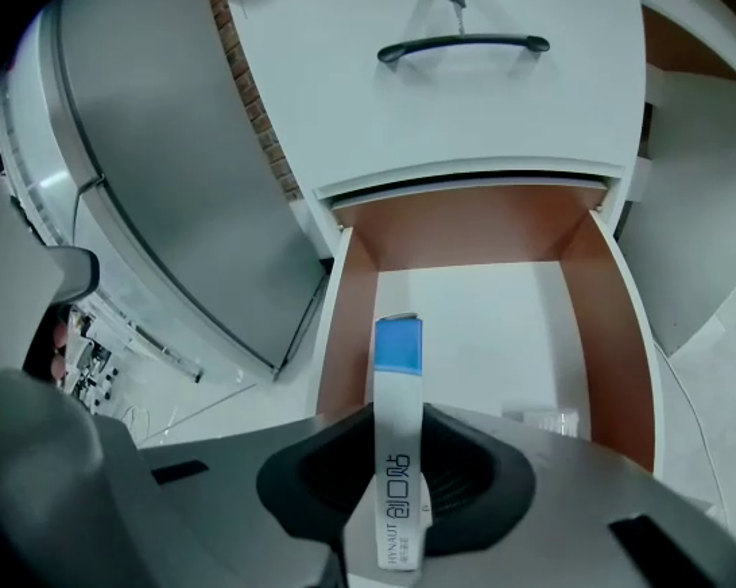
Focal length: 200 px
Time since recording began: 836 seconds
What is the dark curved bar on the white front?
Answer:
A handle.
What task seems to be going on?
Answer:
A gripper seems to be putting a small box into an open drawer or taking it out.
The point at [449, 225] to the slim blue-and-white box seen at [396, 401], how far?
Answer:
about 18.3 centimetres
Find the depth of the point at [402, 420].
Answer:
about 8.7 centimetres
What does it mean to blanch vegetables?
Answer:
Boil briefly, then cool in ice water.
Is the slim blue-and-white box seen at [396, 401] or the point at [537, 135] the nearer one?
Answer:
the slim blue-and-white box seen at [396, 401]
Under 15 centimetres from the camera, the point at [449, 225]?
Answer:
no
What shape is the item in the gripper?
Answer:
A slim rectangular box.
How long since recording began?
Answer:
It has been 836 seconds since recording began.
